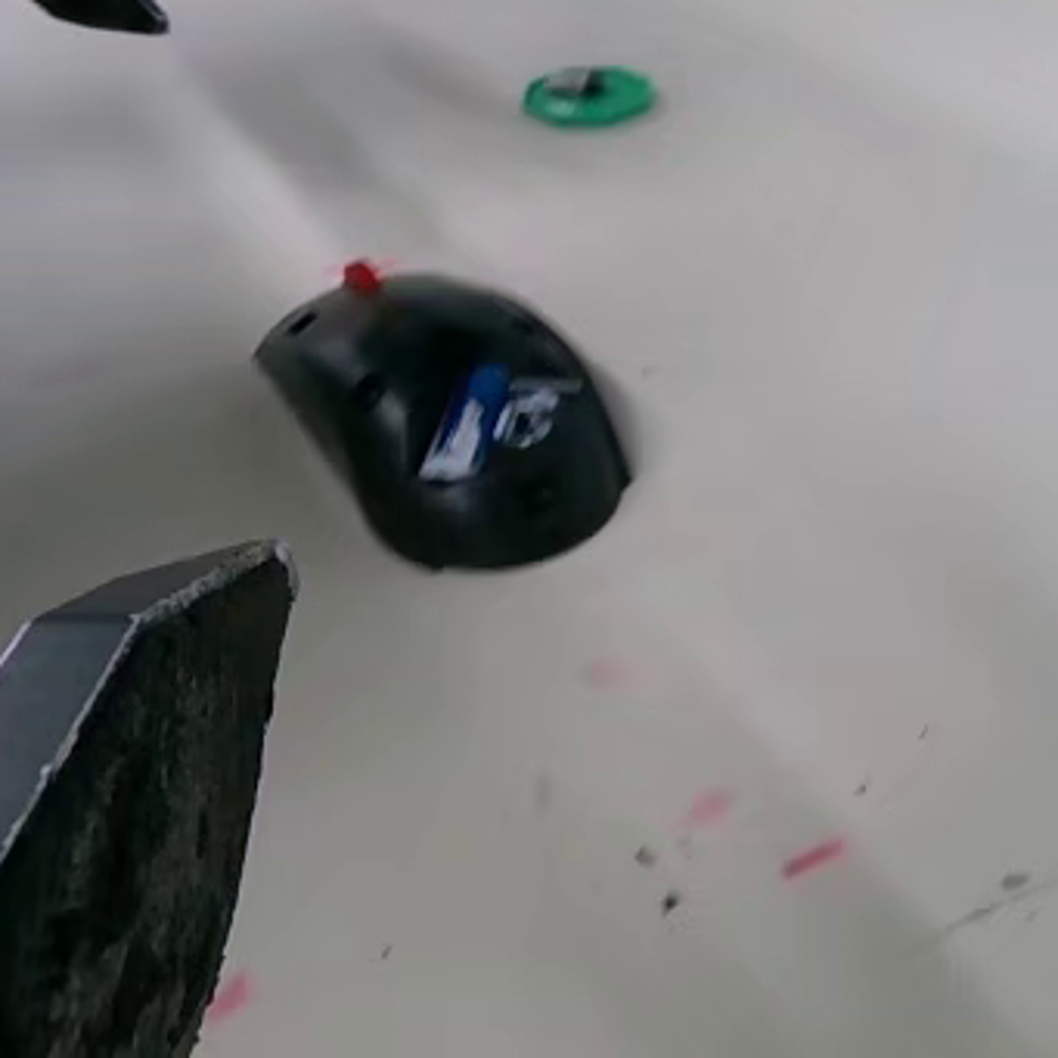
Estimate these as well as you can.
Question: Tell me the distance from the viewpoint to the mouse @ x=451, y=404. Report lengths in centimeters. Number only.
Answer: 26.1

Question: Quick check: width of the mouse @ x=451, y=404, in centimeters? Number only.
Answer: 5.9

